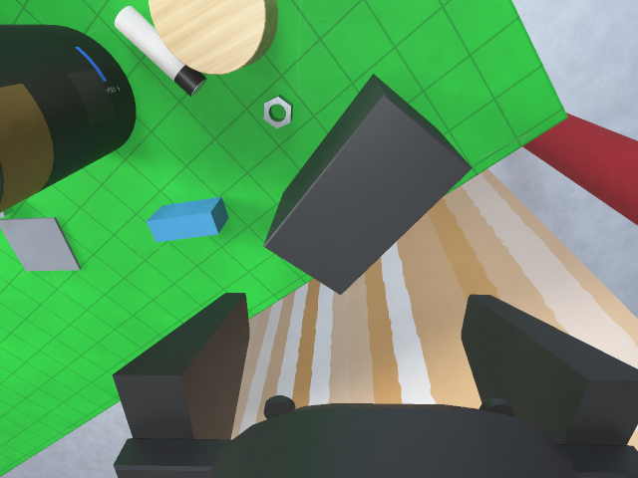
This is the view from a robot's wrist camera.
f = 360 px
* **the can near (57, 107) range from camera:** 0.159 meters
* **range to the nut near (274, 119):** 0.216 meters
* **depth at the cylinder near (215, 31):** 0.168 meters
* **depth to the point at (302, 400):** 0.711 meters
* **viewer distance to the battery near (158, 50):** 0.193 meters
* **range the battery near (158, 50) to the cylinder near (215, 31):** 0.047 meters
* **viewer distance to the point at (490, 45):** 0.194 meters
